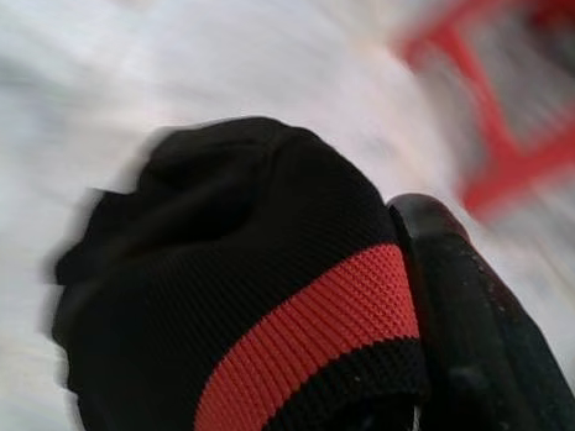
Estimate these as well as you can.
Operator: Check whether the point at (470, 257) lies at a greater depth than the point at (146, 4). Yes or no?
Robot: no
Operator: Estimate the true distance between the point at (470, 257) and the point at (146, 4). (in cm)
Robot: Just about 79.3 centimeters.
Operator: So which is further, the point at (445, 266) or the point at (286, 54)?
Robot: Looks like the point at (286, 54).
